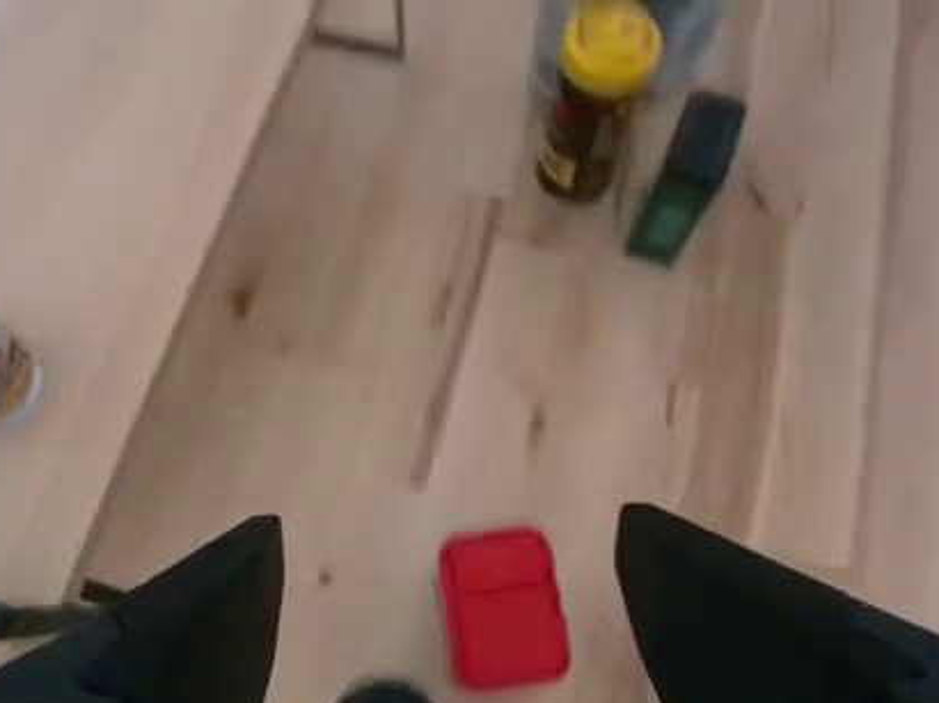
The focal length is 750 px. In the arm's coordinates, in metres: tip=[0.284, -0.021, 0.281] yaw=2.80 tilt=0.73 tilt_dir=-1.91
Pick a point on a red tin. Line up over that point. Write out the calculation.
Red tin: at (504, 607)
Where the gripper would land: (401, 669)
Error right in the image: about 0.041 m
Error up in the image: about 0.019 m
Image right, in the arm's axes = (cos(yaw), sin(yaw)) = (cos(2.80), sin(2.80)) = (-0.942, 0.335)
Image up, in the arm's axes = (-sin(yaw), cos(yaw)) = (-0.335, -0.942)
Move = error right * image right + error up * image up = 0.041 * (-0.942, 0.335) + 0.019 * (-0.335, -0.942) = (-0.045, -0.004) m
Goal = tip + move = (0.284, -0.021) + (-0.045, -0.004) = (0.239, -0.025) m
Distance to move = sqrt((-0.045)^2 + (-0.004)^2) = 0.045 m
Lined up before moving (within 0.02 m)? 0.045 >= 0.02, so no
